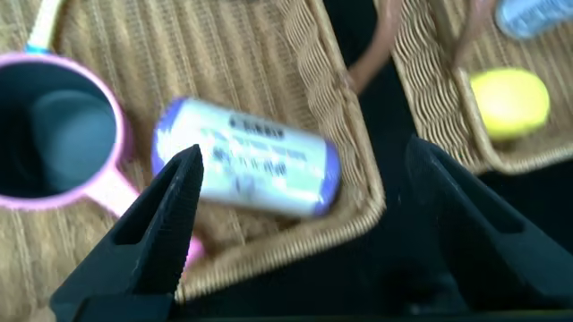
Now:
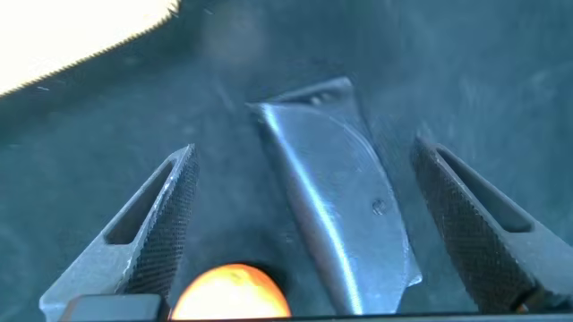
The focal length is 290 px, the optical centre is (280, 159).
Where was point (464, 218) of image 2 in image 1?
on the gripper
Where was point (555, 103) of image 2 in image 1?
out of view
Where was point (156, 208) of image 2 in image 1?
on the gripper
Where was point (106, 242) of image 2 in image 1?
on the gripper
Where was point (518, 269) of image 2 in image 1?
on the gripper
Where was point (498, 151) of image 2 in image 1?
out of view
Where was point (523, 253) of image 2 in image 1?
on the gripper
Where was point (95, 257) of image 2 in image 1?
on the gripper
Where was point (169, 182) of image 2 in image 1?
on the gripper
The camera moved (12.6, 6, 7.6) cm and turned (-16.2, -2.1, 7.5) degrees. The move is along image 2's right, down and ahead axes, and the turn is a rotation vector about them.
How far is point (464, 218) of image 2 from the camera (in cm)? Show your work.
Match in image 1: it moves with the camera, so can't triangulate
Estimated depth ≈ 7.9 cm
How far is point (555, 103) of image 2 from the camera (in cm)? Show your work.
Match in image 1: out of view, so can't triangulate
Estimated depth ≈ 21.6 cm
